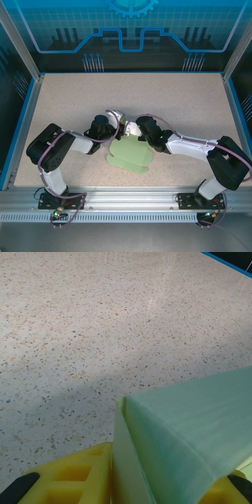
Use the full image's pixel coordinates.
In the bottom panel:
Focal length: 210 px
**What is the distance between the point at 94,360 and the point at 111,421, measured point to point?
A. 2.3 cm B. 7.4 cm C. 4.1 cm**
B

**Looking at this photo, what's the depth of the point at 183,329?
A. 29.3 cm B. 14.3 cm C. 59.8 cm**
A

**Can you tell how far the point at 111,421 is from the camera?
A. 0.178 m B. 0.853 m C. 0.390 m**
A

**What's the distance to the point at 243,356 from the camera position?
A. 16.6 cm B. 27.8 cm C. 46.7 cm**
B

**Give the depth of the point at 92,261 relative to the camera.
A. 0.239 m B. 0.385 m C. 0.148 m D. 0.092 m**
B

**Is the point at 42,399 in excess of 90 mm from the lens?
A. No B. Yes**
B

